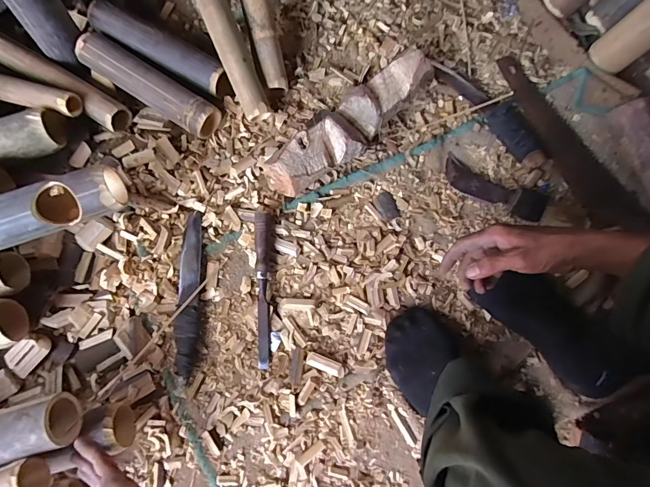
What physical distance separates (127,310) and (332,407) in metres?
0.353

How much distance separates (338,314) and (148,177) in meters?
0.395

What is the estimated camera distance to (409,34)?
2.294ft

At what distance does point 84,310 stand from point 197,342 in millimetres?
182

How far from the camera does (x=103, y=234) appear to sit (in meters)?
0.607

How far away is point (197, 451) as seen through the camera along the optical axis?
54.8 centimetres

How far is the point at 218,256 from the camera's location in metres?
0.614

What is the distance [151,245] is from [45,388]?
0.855ft

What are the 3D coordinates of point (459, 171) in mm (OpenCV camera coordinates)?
(231, -124, 642)

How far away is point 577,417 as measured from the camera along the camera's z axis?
1.849 ft

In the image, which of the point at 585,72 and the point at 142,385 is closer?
the point at 142,385

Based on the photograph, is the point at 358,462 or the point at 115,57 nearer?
the point at 358,462

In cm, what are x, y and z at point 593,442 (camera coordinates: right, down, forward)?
(37.0, 27.4, 51.5)

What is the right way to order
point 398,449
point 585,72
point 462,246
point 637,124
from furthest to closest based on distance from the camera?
point 585,72 → point 637,124 → point 398,449 → point 462,246

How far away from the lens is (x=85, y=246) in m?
0.601

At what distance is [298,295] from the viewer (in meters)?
0.601

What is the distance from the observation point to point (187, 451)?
55.2 centimetres

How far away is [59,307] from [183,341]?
20.9 centimetres

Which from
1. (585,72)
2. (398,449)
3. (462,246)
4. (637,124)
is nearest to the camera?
(462,246)

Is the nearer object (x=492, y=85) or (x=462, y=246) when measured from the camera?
(x=462, y=246)

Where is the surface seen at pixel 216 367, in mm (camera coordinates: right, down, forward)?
(-166, 191, 574)

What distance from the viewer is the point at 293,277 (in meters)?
0.605

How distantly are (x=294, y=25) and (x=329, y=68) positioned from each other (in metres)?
0.117
